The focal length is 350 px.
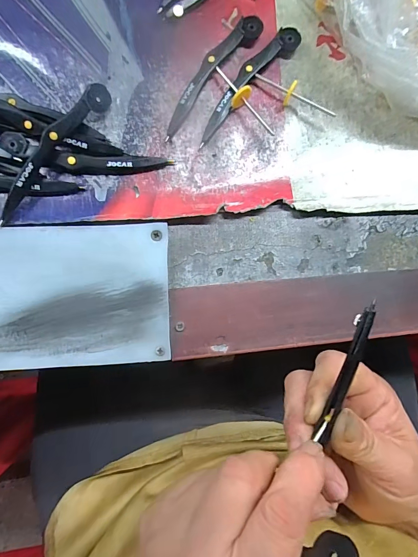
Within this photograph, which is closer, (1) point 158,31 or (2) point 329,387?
(2) point 329,387

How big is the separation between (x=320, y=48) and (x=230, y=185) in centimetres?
13.4

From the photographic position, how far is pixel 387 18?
0.753ft

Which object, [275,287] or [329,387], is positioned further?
[275,287]

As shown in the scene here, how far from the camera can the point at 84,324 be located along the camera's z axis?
0.769 feet

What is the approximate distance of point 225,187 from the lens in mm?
258

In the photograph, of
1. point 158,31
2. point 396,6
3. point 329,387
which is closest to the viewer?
point 329,387

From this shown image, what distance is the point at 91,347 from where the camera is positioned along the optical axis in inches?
9.20

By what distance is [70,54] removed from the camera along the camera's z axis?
9.91 inches

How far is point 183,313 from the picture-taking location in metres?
0.247

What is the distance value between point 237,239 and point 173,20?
17.0cm

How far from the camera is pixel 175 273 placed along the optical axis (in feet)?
0.825

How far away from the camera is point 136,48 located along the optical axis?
0.257 m

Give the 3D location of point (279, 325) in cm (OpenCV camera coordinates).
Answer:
(5.2, 3.4, 25.5)

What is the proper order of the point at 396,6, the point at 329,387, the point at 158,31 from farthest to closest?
1. the point at 158,31
2. the point at 396,6
3. the point at 329,387

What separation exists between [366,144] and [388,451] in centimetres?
21.6

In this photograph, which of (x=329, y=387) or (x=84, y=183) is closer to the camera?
(x=329, y=387)

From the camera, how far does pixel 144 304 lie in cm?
23.9

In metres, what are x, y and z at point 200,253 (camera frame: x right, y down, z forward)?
(-0.007, -0.018, 0.255)

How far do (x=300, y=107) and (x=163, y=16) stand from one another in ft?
0.399

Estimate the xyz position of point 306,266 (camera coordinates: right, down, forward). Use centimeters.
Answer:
(7.3, -0.9, 26.2)

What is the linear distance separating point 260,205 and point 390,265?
112 mm

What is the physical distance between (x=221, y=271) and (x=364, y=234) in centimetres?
11.6
